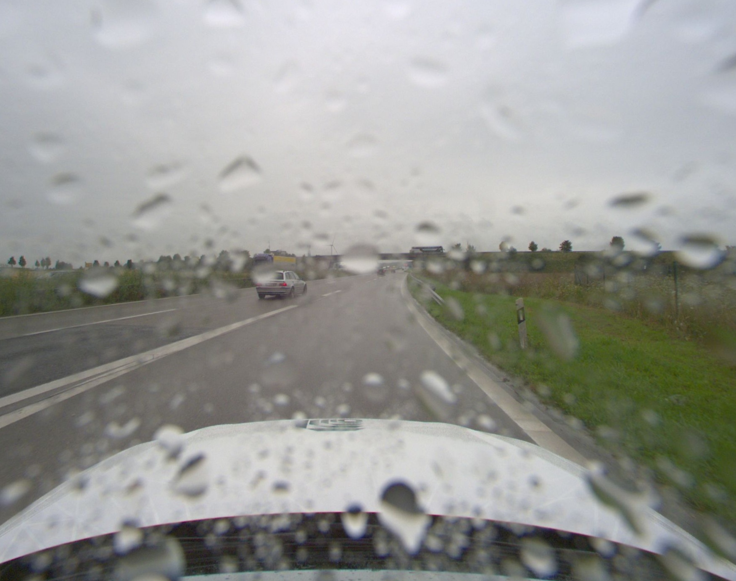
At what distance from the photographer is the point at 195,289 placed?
2410 centimetres

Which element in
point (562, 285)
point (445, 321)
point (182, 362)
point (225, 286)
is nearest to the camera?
point (182, 362)

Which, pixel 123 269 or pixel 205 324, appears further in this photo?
pixel 123 269

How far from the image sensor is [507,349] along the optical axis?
773 centimetres

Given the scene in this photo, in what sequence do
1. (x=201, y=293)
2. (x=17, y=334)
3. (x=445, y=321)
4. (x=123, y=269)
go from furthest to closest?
(x=201, y=293) → (x=123, y=269) → (x=445, y=321) → (x=17, y=334)

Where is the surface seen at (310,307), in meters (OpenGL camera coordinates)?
(-2.27, -0.62, -15.49)

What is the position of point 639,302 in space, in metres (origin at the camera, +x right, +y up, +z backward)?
(8.77, -0.33, -14.52)

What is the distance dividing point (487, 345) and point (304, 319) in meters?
5.69

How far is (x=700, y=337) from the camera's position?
33.2 feet

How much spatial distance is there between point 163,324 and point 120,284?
9.84 meters

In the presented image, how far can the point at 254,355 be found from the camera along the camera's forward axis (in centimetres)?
691

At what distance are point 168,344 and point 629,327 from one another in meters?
11.9

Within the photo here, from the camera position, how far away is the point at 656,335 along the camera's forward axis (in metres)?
10.8

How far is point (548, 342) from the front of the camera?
902cm

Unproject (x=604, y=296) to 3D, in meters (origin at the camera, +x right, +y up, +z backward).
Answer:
(9.44, -0.20, -17.79)

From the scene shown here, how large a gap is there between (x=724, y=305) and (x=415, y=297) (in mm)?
12660

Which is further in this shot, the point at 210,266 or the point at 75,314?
the point at 210,266

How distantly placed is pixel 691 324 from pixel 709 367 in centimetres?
397

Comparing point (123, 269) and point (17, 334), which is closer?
point (17, 334)

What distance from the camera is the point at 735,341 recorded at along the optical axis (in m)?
8.81

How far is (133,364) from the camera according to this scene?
5.94 m

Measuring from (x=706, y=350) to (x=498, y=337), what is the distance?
397 cm

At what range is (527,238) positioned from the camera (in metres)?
7.75
